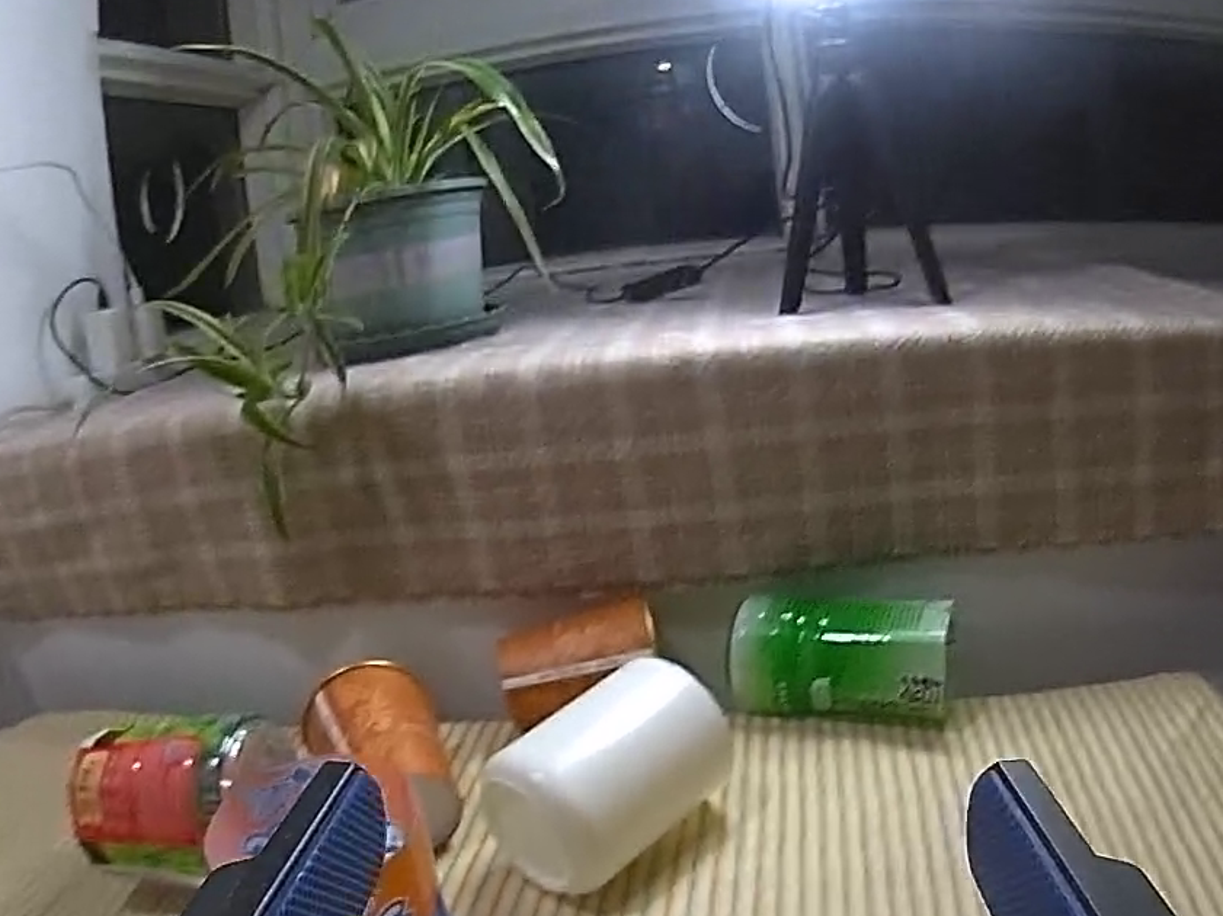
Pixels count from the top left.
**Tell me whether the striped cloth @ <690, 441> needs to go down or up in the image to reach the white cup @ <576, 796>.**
down

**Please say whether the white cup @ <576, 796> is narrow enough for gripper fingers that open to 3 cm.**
no

